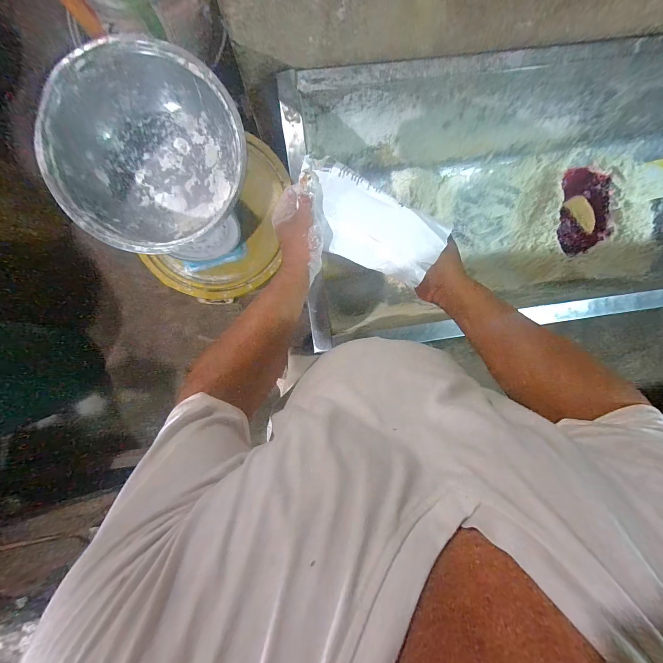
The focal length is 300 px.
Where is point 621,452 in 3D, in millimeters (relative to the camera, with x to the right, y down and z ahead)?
(234, 98, 244)

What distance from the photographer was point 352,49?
549 millimetres

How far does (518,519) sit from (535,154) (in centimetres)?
96.5

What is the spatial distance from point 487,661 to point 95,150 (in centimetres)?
74.2

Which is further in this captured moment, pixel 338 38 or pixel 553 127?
pixel 553 127

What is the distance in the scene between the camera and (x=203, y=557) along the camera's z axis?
161 millimetres

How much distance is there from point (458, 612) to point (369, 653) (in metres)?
0.04

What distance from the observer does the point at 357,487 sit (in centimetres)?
18.4

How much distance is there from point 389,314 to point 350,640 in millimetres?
628

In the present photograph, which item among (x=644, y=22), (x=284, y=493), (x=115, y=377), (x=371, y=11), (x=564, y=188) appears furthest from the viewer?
(x=115, y=377)

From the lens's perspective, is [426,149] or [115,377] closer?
[426,149]

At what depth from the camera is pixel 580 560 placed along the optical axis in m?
0.15

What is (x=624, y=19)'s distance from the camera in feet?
1.75

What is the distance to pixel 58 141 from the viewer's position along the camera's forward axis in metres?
0.46

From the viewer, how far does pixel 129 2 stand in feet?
1.97

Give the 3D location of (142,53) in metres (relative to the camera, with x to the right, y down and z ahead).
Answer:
(-0.284, -0.417, 0.454)

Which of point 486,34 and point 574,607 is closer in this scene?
point 574,607

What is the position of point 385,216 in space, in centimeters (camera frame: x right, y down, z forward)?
(6.9, -14.5, 38.2)

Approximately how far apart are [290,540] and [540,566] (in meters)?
0.12

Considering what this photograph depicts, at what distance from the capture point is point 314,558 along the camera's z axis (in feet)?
0.50

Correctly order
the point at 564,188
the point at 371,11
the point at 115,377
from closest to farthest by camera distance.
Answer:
the point at 371,11
the point at 564,188
the point at 115,377

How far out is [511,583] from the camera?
0.14 m

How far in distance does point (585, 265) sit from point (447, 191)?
0.44m
